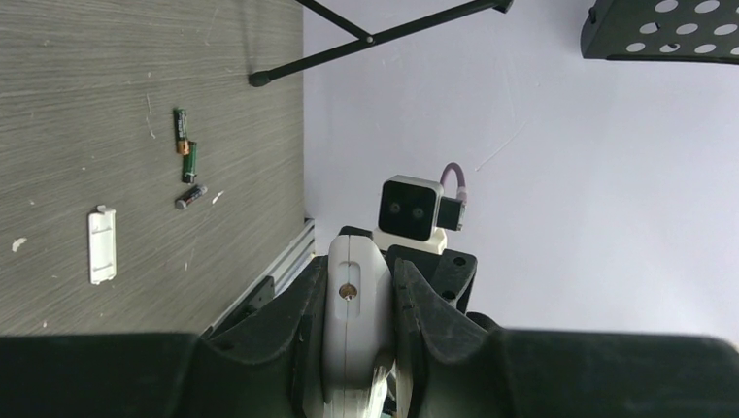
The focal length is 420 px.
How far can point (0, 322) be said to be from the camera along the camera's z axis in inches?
10.10

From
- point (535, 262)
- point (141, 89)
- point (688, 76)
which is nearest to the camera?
point (141, 89)

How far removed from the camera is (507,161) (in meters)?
0.722

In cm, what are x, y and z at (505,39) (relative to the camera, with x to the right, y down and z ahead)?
(21.3, -26.6, 65.8)

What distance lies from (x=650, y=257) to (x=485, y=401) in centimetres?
83.9

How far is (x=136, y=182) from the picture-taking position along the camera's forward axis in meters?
0.358

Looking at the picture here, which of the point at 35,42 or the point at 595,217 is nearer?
the point at 35,42

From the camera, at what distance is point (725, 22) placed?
52.1cm

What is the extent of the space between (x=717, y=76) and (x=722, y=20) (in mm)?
134

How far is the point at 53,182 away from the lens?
28.2 cm

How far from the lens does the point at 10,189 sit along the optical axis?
254 mm

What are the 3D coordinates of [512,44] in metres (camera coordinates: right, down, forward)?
(0.224, -0.259, 0.659)

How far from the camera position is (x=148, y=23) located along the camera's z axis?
13.78 inches

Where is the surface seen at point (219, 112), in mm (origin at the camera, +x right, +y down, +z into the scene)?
(-169, -110, 474)

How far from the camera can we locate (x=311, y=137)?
2.519 feet

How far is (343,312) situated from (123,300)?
32.5 centimetres

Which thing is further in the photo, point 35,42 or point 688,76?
point 688,76

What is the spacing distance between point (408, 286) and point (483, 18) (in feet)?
2.137

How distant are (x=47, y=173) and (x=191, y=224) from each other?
0.175 metres

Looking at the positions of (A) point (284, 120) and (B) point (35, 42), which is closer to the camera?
(B) point (35, 42)

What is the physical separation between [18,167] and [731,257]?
0.948 m

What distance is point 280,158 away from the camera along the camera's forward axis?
2.151ft

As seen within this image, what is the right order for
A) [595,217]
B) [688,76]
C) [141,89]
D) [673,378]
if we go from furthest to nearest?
1. [595,217]
2. [688,76]
3. [141,89]
4. [673,378]
